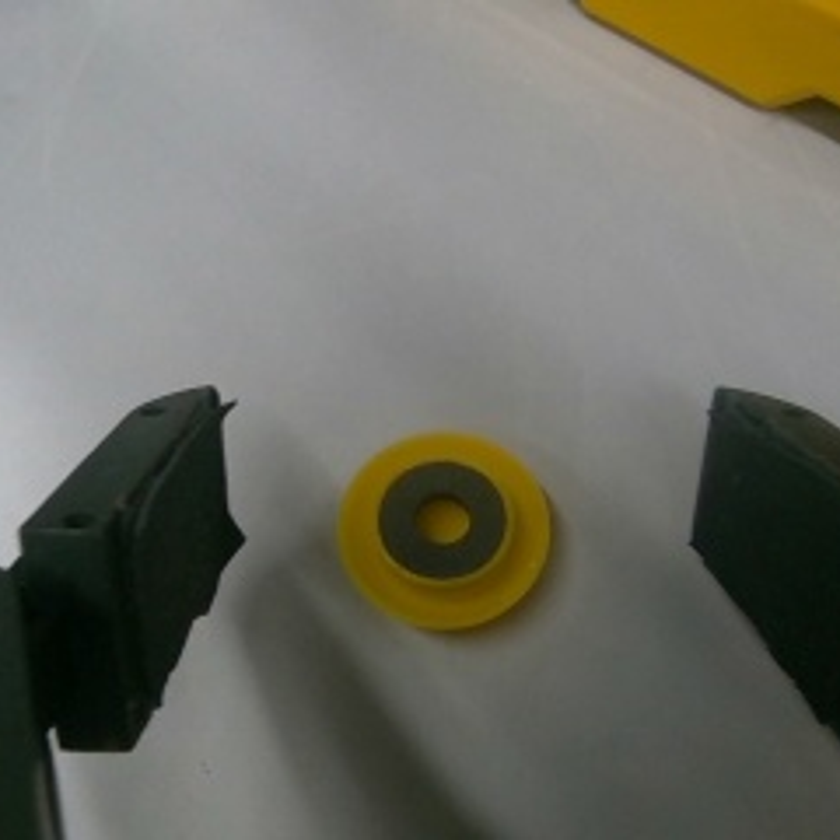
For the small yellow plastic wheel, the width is 3 cm.
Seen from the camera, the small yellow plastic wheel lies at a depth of 11 cm.
